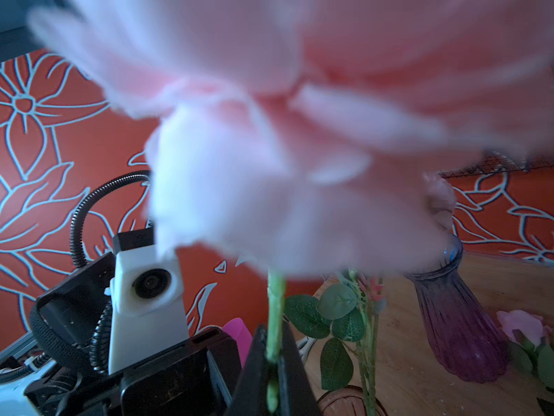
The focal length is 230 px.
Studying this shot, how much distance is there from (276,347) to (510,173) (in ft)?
1.978

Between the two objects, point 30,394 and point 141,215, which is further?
point 141,215

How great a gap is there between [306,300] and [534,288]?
51.4 cm

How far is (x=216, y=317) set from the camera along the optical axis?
0.710m

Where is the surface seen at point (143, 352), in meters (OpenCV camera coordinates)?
(-0.089, 0.089, 0.155)

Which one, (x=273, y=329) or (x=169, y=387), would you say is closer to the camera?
(x=273, y=329)

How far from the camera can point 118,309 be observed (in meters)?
0.133

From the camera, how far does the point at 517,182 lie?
458 mm

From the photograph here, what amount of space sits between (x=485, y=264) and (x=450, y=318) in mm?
282

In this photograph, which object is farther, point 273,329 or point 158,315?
point 158,315

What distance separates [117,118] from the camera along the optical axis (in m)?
0.602

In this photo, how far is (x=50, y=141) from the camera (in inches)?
21.40

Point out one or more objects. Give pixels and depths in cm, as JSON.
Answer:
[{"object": "purple vase", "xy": [460, 325], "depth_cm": 35.8}]

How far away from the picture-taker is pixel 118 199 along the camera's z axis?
0.603m

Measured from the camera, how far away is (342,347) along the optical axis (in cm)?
21.8

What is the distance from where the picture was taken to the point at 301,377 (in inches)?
2.66

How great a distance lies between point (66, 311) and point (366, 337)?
0.842ft

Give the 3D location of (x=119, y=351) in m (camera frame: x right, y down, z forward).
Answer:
(-0.098, 0.083, 0.146)
